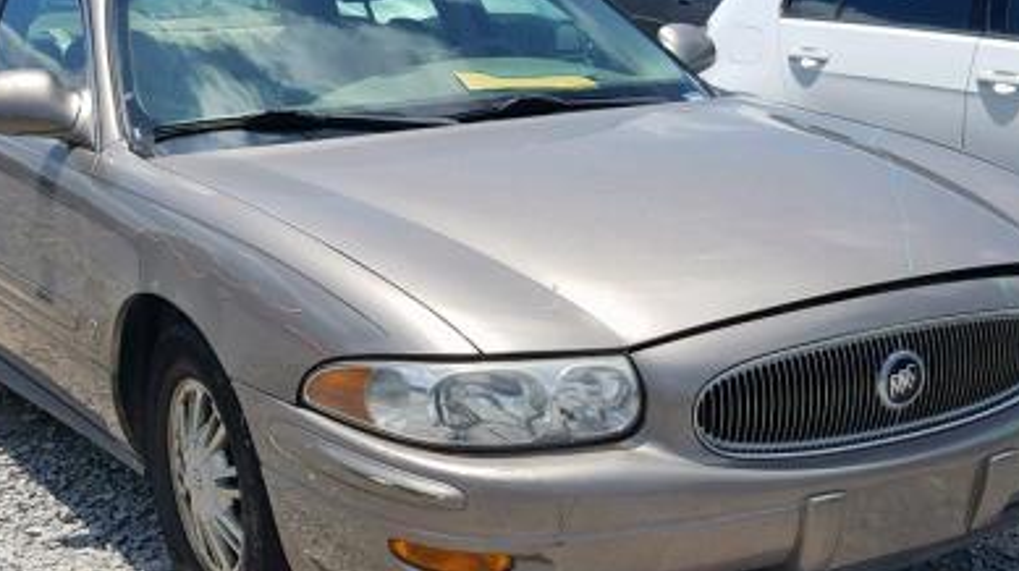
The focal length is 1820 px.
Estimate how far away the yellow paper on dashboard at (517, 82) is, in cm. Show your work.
Edge pixels: (457, 80), (596, 84)
Real size ≈ 35.2 cm
Size in pixels = sqrt((596 - 457)^2 + (84 - 80)^2) = 139 px
Distance from the camera = focal length * real size / size in pixels = 1820 * 35.2 / 139 = 460.9 cm
